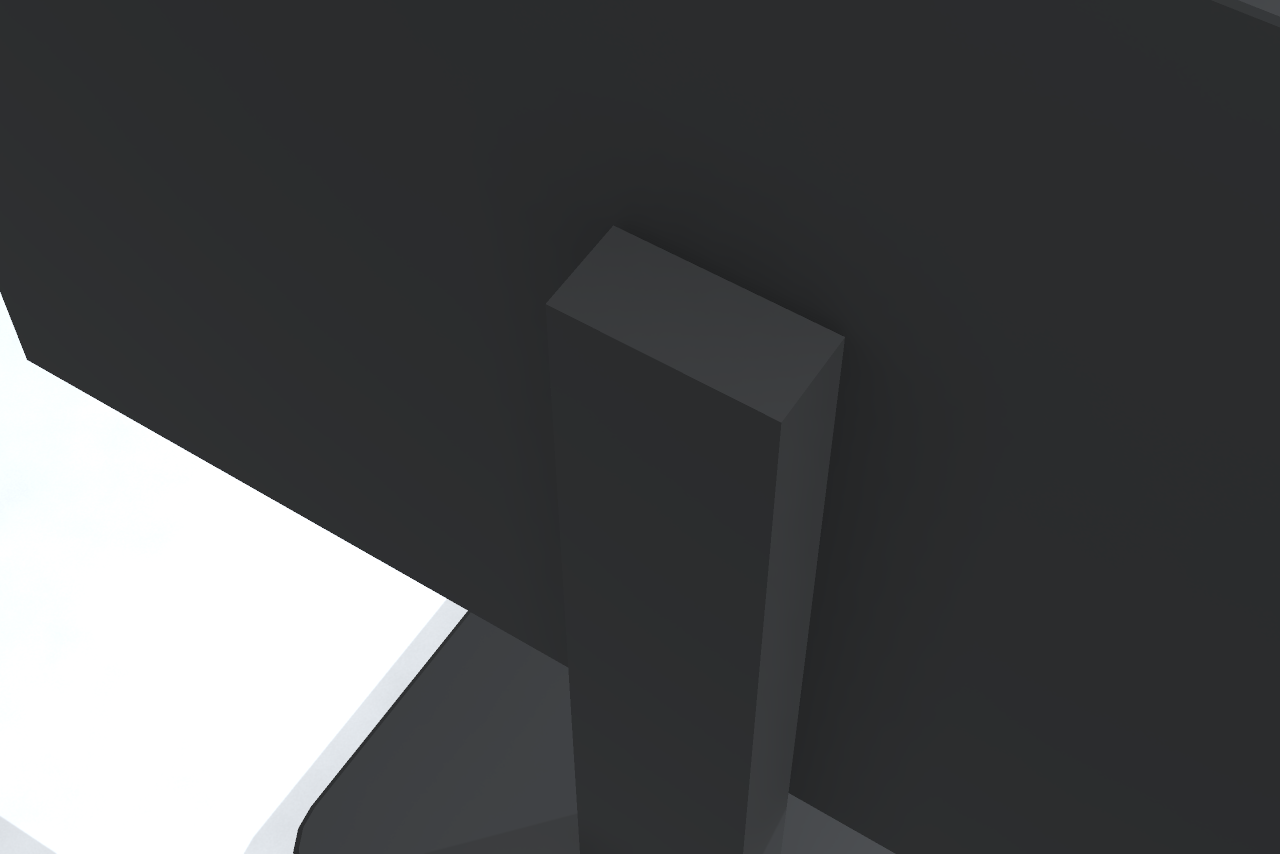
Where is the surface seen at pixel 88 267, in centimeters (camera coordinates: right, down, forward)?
(-15.8, -4.6, 59.2)

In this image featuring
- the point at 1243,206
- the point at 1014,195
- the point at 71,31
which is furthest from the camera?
the point at 71,31

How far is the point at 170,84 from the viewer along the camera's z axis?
49.2 centimetres

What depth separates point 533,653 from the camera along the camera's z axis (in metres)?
0.677

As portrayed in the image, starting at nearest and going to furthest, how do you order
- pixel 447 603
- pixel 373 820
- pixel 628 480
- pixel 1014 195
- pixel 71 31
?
pixel 1014 195
pixel 628 480
pixel 71 31
pixel 373 820
pixel 447 603

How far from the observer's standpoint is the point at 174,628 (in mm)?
695

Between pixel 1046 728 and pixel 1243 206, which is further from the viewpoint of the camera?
pixel 1046 728

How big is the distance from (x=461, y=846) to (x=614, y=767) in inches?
3.71

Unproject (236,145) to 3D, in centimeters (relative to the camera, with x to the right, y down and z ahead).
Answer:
(-9.7, -6.8, 49.5)

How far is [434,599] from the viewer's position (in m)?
0.701

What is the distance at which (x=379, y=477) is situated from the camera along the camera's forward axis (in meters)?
0.583

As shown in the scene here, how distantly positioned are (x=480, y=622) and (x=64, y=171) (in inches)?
8.31

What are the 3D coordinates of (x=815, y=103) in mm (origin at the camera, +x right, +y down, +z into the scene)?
(31, -58, 369)

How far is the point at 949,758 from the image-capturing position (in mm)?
512

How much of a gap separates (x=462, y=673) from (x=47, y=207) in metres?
0.202

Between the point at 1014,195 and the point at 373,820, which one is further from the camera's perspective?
the point at 373,820

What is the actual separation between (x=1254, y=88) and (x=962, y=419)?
115 millimetres

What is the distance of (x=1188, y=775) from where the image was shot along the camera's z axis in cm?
45.6

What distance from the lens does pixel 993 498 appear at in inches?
16.68

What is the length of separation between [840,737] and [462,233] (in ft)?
0.559

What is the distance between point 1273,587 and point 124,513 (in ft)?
1.464

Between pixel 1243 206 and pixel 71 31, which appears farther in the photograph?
pixel 71 31

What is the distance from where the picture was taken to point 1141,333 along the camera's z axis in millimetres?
363
